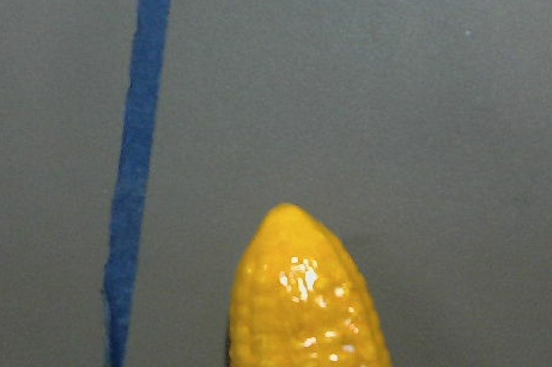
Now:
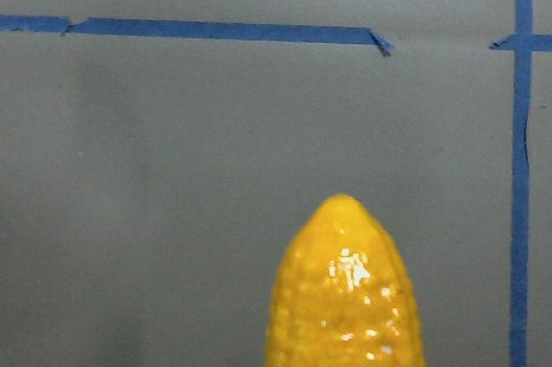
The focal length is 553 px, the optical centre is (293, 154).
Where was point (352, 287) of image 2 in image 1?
moved
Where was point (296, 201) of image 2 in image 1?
out of view
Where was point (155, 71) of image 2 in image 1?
out of view
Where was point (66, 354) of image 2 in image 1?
out of view
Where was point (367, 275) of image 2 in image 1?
moved
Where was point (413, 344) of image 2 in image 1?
moved
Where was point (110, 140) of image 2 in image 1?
out of view
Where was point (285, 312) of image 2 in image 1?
moved
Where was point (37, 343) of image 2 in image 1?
out of view
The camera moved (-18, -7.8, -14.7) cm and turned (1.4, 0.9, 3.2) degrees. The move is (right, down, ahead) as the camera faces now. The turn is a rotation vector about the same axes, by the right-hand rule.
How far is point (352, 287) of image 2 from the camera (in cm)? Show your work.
Match in image 1: it moved, so can't triangulate
Depth by eye ≈ 13.8 cm
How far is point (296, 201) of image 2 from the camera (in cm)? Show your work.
Match in image 1: out of view, so can't triangulate
Depth by eye ≈ 32.7 cm
